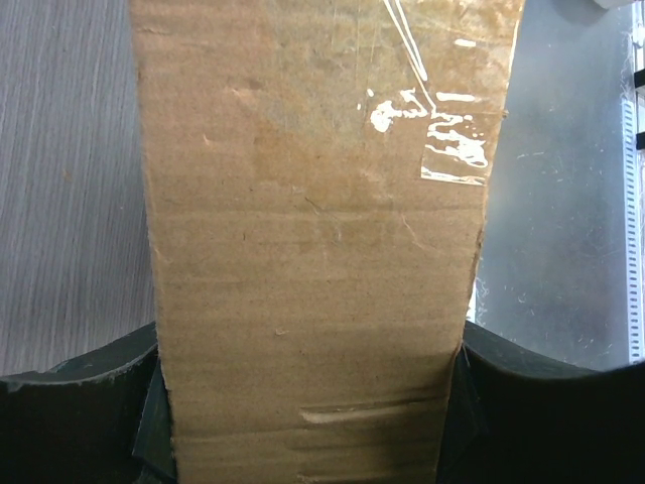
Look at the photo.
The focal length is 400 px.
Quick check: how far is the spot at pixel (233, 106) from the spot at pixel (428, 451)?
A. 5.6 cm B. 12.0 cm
A
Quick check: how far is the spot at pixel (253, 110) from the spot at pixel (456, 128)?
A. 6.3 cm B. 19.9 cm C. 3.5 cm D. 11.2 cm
C
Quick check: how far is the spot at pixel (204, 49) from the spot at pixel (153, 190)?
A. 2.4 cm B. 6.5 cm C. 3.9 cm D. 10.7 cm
A
